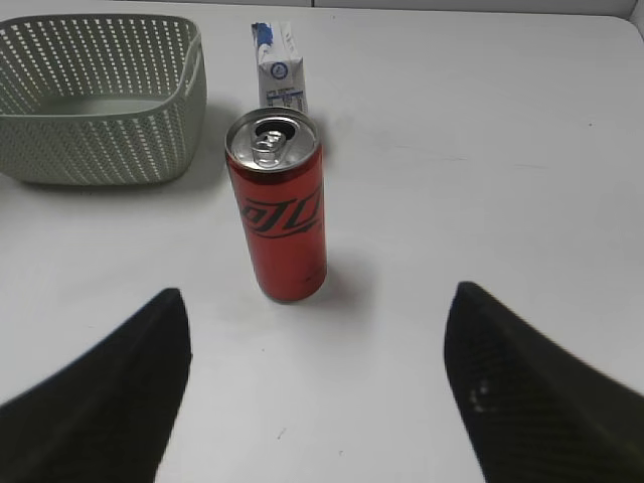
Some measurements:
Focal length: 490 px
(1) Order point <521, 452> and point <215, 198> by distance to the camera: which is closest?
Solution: point <521, 452>
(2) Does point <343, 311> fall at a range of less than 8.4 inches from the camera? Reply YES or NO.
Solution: NO
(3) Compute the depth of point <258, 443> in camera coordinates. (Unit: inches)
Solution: 11.9
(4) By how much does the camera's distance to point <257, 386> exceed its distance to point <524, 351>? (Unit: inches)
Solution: 9.3
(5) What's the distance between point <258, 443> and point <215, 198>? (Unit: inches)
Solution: 8.5
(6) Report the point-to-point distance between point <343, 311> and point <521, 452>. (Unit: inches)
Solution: 10.8
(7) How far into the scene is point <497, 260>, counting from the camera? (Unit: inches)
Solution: 15.2
